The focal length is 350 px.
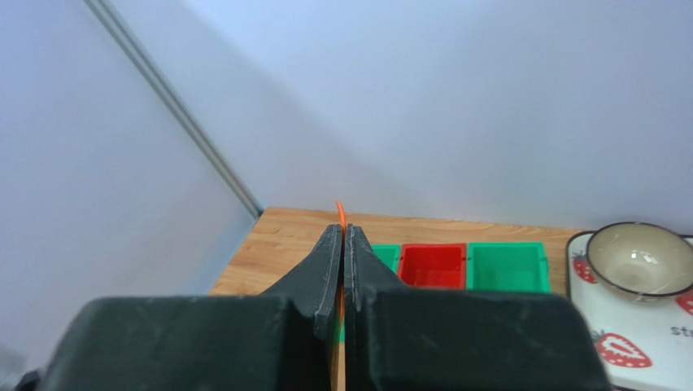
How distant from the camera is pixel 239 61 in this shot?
27.18 inches

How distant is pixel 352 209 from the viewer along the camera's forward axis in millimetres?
907

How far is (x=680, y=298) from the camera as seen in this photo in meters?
0.511

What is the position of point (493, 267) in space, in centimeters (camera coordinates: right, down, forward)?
(27.6, 13.6, 63.7)

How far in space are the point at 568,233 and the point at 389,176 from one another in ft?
1.175

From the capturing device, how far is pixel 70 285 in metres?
0.694

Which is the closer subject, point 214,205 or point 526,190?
point 526,190

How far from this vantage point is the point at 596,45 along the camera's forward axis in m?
0.429

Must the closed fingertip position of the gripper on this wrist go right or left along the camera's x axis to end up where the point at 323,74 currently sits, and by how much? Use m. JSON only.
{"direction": "left", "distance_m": 0.033}

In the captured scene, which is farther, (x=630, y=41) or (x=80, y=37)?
(x=80, y=37)

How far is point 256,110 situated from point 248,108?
20mm

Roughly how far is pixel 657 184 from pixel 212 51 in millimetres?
806

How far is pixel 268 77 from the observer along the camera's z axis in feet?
2.265

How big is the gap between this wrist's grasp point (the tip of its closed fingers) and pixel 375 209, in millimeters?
723

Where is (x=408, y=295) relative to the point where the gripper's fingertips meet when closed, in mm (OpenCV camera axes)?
(7, -8, -115)

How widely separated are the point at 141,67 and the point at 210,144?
0.241m

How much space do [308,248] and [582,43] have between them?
67.4cm

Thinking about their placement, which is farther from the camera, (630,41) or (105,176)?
(105,176)

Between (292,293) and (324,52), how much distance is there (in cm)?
57.9

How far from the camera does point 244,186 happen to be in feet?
3.432

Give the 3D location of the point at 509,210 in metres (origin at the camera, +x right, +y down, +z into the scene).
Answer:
(0.330, 0.034, 0.687)

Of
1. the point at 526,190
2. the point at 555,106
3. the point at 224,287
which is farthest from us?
the point at 224,287

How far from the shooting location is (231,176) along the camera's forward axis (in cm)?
100.8

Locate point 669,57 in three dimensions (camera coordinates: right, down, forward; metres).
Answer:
(0.385, -0.159, 0.410)

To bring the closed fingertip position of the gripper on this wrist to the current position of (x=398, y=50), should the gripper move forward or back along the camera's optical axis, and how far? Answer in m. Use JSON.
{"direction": "forward", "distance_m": 0.389}

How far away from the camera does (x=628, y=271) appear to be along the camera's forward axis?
55.3cm

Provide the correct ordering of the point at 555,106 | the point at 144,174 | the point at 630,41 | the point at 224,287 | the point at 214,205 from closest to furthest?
1. the point at 630,41
2. the point at 555,106
3. the point at 144,174
4. the point at 224,287
5. the point at 214,205
